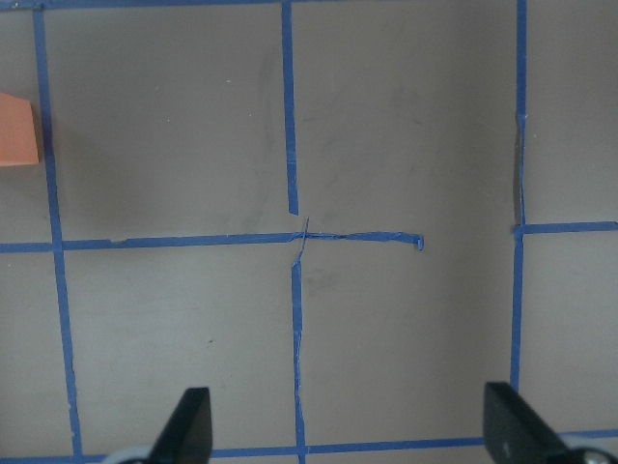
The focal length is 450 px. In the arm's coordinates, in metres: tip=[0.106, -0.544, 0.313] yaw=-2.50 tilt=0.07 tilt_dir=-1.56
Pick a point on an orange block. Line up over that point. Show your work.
Orange block: pixel (17, 139)
Where the gripper would land: (313, 274)
Offset right in the image ≈ -0.275 m
Offset up in the image ≈ 0.138 m
Image right, in the arm's axes = (cos(yaw), sin(yaw)) = (cos(-2.50), sin(-2.50)) = (-0.801, -0.598)
Image up, in the arm's axes = (-sin(yaw), cos(yaw)) = (0.598, -0.801)
Move = offset right × image right + offset up × image up = -0.275 × (-0.801, -0.598) + 0.138 × (0.598, -0.801) = (0.303, 0.054) m
Goal = tip + move = (0.106, -0.544) + (0.303, 0.054) = (0.409, -0.490) m
Distance to move = √(0.303² + 0.054²) = 0.308 m
Lined up to begin with (within 0.02 m)? 0.308 ≥ 0.02, so no
